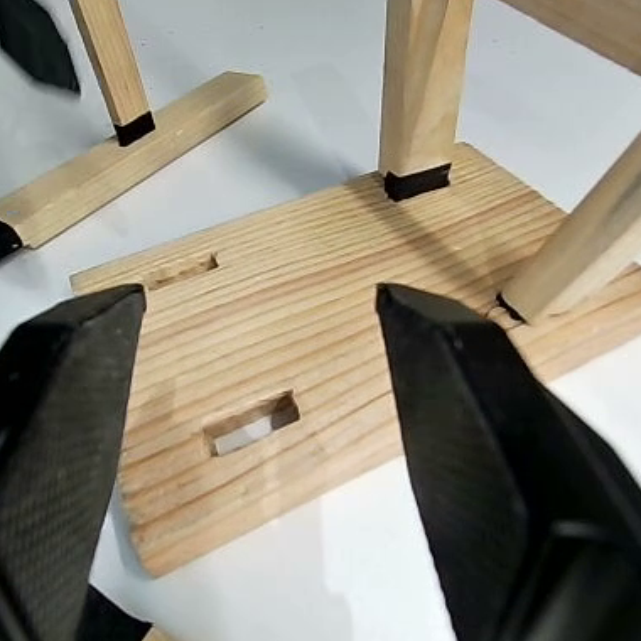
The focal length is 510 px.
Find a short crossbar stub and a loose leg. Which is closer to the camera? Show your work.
Short crossbar stub: pixel (96, 21), depth ≈ 27.6 cm
Loose leg: pixel (140, 152), depth ≈ 32.7 cm
Comparison: 27.6 < 32.7
Closer: short crossbar stub
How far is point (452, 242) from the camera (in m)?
0.240
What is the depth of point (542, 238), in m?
0.236
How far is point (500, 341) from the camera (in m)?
0.073
